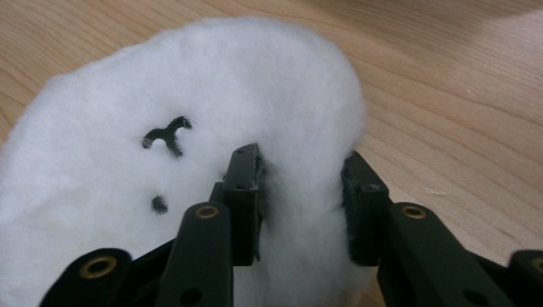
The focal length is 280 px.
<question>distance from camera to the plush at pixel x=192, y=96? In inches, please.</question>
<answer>4.5 inches.</answer>
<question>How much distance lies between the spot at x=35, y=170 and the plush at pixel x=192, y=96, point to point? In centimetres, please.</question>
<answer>6.6 centimetres.</answer>
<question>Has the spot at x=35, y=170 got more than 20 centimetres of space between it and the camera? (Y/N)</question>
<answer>N.</answer>
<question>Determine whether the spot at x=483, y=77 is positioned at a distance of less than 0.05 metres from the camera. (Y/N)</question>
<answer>N.</answer>
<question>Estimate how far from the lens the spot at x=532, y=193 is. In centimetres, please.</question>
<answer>10.1 centimetres.</answer>
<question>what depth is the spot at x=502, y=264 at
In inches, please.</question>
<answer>3.8 inches.</answer>
